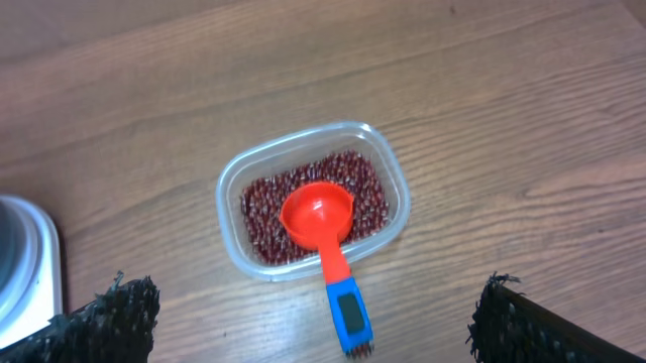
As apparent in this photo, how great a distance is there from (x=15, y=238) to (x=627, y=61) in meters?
0.691

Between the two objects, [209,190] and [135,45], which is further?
[135,45]

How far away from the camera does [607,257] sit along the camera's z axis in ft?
1.042

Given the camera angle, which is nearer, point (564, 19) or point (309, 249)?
point (309, 249)

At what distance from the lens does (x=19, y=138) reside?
39.6 cm

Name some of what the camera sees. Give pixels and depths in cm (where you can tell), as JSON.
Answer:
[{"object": "red scoop", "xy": [318, 218], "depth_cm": 30.8}, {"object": "clear tub", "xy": [227, 218]}]

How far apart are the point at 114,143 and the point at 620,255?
556mm

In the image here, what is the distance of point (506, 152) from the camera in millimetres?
362

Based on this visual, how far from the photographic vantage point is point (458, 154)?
364 mm

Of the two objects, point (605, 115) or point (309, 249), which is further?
point (605, 115)

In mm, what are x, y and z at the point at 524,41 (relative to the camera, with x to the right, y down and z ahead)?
(262, -177, 417)

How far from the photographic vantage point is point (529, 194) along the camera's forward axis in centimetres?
34.4

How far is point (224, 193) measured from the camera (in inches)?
11.16

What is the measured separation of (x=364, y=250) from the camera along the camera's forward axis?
26.2 cm

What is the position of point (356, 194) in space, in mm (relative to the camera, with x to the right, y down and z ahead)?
(35, 14, 318)

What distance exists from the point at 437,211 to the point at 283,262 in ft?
0.550

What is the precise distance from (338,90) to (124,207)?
27.9 cm

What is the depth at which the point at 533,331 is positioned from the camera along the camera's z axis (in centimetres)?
7.2
